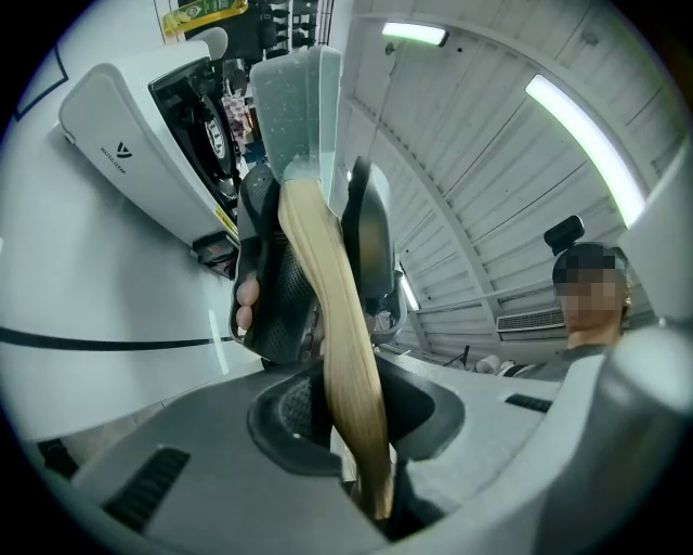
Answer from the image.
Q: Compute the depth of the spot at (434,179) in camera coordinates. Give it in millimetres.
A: ~1835 mm
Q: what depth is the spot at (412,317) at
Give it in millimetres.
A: ~3385 mm
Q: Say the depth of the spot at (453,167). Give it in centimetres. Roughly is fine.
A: ~151 cm
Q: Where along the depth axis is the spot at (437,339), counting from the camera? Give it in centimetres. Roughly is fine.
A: ~287 cm
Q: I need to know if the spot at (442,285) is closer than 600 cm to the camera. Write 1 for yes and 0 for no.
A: 1
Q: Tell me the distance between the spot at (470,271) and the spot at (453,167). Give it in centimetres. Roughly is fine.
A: ~124 cm
